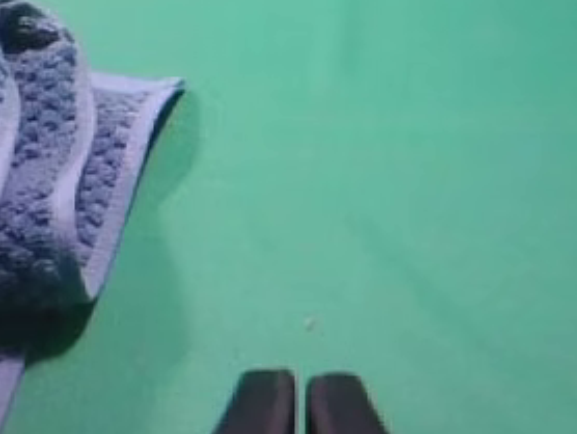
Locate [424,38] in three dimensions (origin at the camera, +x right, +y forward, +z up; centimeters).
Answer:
(5.9, 44.4, 7.8)

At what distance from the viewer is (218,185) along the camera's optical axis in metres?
0.37

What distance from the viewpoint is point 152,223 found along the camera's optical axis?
35.4 cm

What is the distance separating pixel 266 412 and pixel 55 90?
281mm

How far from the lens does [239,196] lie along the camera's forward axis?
365 millimetres

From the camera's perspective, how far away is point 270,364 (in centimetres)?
30.6

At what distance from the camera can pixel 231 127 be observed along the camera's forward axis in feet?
1.30

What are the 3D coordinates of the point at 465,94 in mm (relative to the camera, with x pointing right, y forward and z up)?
(71, 410, 49)

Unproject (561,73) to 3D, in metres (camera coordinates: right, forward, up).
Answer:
(0.112, 0.420, 0.059)

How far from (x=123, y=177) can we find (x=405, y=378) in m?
0.13

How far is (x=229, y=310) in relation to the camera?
0.32 m

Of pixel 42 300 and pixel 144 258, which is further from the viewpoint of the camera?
pixel 144 258

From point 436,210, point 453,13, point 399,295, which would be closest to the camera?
point 399,295

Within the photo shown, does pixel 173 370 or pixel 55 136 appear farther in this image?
pixel 55 136

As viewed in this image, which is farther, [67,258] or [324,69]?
[324,69]

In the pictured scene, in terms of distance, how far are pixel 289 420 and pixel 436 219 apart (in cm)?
25.2

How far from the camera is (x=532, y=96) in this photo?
0.41 m

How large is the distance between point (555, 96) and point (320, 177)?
0.350ft

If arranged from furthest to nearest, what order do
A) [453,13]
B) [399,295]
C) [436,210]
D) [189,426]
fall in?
[453,13] > [436,210] > [399,295] > [189,426]

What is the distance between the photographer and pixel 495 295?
1.068 ft

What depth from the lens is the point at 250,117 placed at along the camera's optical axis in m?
0.40

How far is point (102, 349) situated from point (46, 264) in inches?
1.22

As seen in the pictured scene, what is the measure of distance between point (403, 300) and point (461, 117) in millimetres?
103
